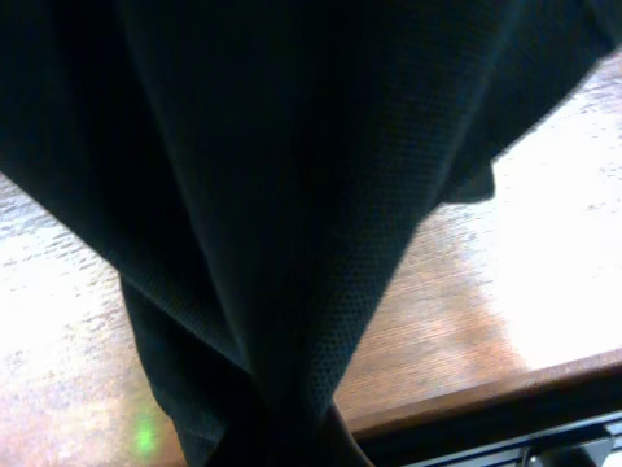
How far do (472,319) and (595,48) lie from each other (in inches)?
4.46

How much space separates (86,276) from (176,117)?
7.3 centimetres

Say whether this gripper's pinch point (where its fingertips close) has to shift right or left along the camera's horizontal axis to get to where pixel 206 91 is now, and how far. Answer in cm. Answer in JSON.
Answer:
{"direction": "left", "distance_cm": 2.0}

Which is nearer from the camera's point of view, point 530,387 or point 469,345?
point 469,345

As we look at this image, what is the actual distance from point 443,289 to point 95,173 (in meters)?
0.135

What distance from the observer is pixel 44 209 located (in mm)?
111

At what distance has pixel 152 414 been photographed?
19.4cm

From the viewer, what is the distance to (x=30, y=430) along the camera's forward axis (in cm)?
18.7

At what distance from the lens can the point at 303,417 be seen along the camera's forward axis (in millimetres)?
67

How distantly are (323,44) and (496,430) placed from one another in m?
0.228

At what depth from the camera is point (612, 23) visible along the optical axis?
0.117 meters

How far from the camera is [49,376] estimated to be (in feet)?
0.549

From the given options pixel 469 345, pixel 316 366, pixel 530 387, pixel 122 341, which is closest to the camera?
pixel 316 366

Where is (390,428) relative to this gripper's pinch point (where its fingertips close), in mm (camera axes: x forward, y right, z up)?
(141, 50, -75)

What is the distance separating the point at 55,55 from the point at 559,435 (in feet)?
0.953

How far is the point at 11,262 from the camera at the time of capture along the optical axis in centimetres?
13.2

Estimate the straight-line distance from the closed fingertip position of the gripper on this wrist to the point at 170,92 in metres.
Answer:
0.074

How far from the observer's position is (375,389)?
21.1 cm

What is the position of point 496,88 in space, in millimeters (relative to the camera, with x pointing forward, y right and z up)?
(116, 51, 39)

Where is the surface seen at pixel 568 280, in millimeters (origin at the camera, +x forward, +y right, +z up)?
(184, 110, -20)

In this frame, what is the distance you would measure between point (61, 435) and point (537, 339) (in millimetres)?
233

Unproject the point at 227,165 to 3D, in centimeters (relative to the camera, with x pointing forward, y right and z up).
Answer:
(10.8, -2.2, 1.8)

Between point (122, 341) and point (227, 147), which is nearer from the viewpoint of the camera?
point (227, 147)

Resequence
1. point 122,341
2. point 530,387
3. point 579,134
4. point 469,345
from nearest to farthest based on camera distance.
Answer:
1. point 579,134
2. point 122,341
3. point 469,345
4. point 530,387

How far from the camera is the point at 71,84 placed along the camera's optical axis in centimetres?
9.8

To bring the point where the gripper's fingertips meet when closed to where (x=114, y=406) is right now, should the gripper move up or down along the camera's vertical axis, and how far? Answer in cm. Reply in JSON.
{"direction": "down", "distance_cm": 4.5}

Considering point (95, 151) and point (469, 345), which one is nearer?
point (95, 151)
